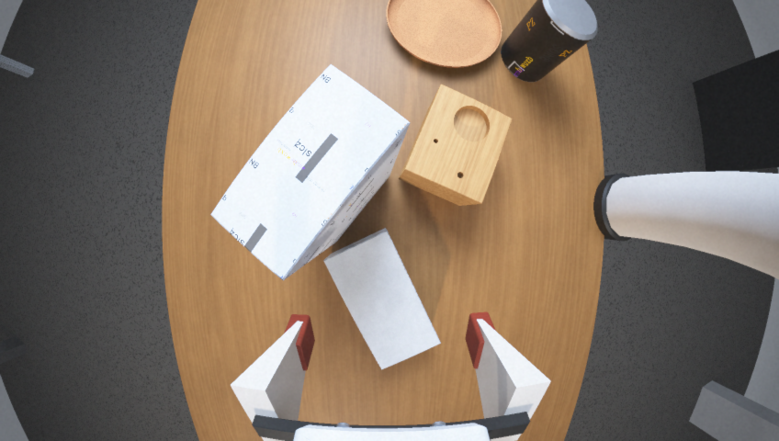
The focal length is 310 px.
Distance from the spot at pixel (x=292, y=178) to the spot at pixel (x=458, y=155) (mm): 166 millimeters
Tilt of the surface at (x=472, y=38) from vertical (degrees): 90°
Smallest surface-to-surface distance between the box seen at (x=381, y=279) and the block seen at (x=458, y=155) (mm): 53 millimeters
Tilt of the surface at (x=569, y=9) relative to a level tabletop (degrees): 0°
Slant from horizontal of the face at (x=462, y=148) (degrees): 0°
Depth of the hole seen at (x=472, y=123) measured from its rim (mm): 9 millimeters
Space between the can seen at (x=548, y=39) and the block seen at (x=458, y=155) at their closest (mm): 92 millimeters
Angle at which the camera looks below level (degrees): 87°
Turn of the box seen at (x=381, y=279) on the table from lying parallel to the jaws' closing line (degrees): 65°
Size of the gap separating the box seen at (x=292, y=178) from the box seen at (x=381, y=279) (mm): 9 millimeters
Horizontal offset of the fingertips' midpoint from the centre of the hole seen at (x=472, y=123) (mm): 162 millimeters
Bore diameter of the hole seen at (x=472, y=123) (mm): 34 millimeters
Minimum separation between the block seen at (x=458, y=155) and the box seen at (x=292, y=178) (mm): 10 millimeters
